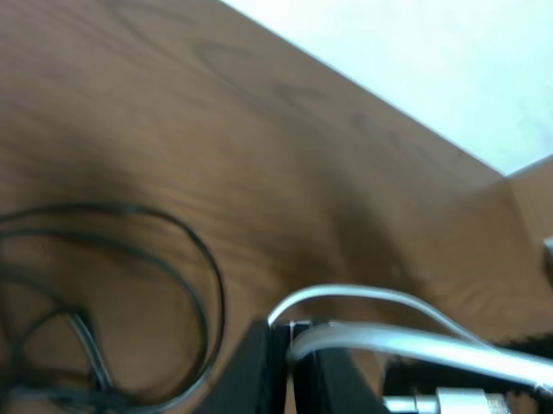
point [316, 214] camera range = 39.5 centimeters
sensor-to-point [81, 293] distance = 23.2 centimeters
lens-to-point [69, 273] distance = 23.3 centimeters
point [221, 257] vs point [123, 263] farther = point [221, 257]
